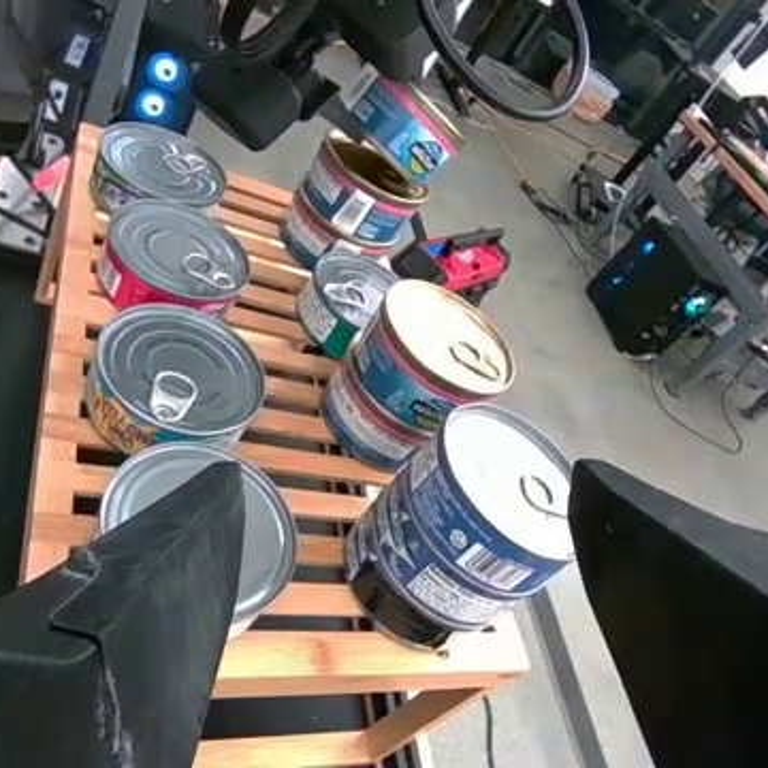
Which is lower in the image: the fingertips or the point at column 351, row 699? the point at column 351, row 699
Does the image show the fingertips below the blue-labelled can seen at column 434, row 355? yes
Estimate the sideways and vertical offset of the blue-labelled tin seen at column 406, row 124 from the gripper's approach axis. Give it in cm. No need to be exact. 2 cm right; 5 cm up
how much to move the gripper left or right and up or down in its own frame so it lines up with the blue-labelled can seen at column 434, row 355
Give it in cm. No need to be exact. 3 cm right; 6 cm down
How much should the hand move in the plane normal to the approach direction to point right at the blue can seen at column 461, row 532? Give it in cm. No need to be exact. 3 cm right; 11 cm down
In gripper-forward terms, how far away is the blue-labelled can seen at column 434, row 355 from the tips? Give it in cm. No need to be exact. 26 cm
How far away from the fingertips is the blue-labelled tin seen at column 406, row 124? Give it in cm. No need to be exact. 38 cm
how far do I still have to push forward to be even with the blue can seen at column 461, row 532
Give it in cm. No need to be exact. 15 cm
